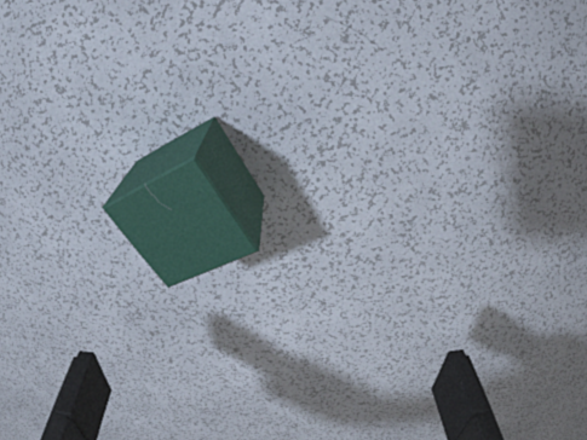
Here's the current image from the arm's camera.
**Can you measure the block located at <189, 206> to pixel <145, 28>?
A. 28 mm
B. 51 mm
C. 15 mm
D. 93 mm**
B. 51 mm

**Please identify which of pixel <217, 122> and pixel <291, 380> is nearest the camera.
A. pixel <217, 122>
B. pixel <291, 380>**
A. pixel <217, 122>

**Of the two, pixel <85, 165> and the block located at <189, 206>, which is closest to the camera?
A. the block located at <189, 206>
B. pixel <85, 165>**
A. the block located at <189, 206>

